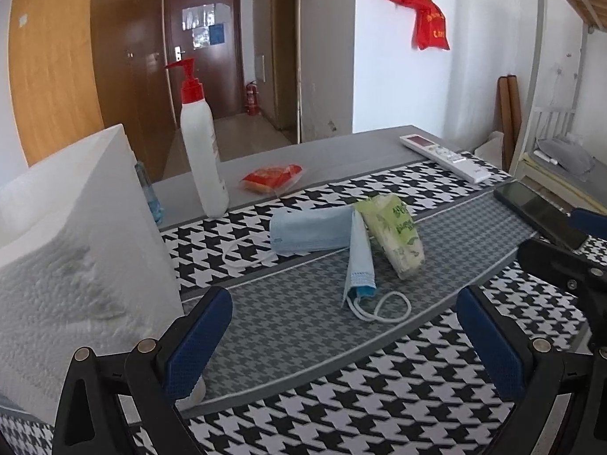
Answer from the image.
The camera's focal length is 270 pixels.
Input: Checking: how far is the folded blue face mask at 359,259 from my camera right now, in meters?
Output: 0.219 m
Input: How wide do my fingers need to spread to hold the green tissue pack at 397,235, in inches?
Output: 1.5 in
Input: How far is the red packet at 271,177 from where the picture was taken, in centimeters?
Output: 36.1 cm
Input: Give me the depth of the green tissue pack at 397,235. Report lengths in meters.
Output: 0.238 m
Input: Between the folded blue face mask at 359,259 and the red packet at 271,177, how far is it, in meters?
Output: 0.199 m
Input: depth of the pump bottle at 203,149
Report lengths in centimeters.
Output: 27.2 cm
